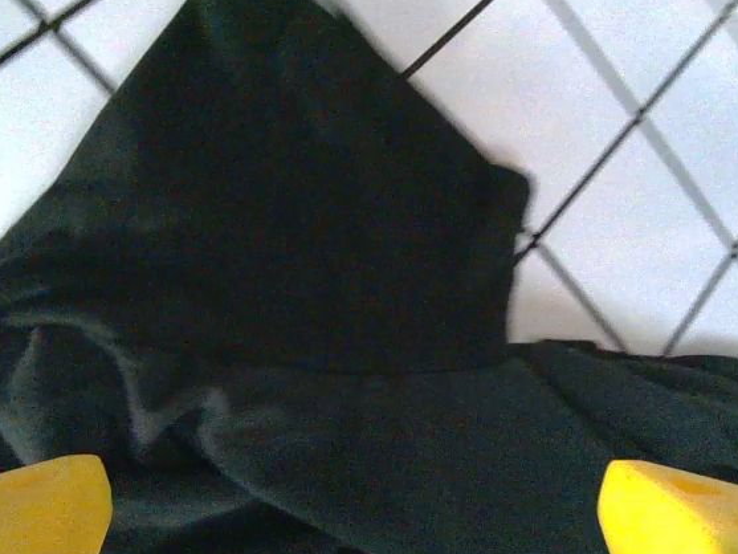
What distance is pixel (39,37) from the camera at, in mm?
Somewhere near 187 millimeters.
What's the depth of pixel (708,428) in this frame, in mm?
About 267 millimeters.
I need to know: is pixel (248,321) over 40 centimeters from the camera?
no
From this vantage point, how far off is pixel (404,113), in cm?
It's 23.3 centimeters away.
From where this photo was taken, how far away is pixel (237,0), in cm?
The camera is 20.9 centimeters from pixel (237,0).
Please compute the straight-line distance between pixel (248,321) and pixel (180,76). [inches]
Roughly 3.8 inches.
